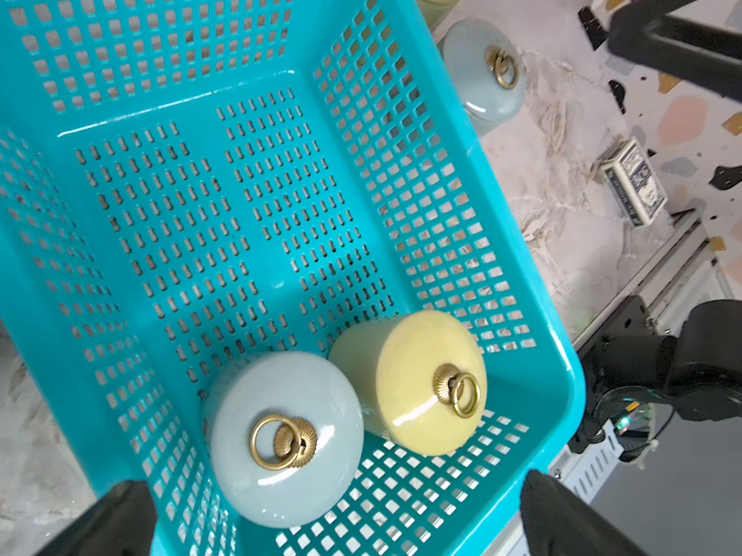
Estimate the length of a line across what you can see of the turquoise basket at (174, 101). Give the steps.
Actual size: about 25.5 cm
Edge pixels: (13, 337), (461, 108)
Apparent size = sqrt((461 - 13)^2 + (337 - 108)^2) = 503 px
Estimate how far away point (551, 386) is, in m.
0.266
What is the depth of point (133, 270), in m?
0.251
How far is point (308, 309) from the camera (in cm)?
29.7
